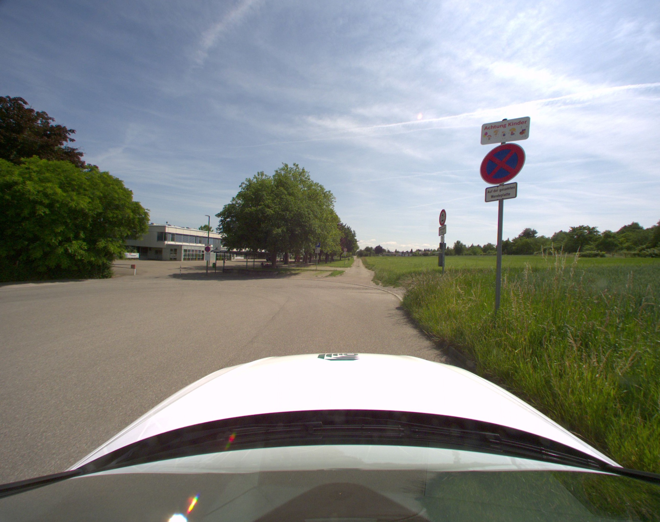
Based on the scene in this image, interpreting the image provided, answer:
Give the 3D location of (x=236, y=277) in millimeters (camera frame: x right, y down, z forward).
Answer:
(-9429, 1704, 23804)

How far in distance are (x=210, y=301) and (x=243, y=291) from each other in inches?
133

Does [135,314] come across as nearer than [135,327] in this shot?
No

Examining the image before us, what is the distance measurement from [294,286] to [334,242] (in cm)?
3439

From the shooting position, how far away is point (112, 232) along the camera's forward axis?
2128 centimetres

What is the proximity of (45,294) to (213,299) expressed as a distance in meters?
10.3

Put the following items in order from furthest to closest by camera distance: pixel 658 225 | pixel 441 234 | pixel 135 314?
pixel 658 225, pixel 441 234, pixel 135 314

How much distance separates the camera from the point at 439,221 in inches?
371

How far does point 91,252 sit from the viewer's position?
64.5 feet

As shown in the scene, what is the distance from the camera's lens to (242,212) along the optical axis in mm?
23568

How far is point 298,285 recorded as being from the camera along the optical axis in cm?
1650

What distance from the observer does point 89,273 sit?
20459 mm

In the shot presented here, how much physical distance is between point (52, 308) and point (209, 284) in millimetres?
8718

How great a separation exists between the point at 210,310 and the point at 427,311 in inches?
260

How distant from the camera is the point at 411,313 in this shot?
21.4 ft

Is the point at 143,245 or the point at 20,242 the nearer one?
the point at 20,242

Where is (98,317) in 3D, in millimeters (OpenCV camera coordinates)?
(-6854, 1663, 7184)

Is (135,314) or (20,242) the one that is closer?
(135,314)

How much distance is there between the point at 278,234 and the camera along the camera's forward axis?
2294 centimetres

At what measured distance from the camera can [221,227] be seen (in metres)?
26.8

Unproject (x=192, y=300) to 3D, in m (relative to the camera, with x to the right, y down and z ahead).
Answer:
(-5.93, 1.69, 10.28)

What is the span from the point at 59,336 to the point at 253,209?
63.7 feet

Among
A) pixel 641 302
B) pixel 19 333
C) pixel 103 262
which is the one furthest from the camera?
pixel 103 262
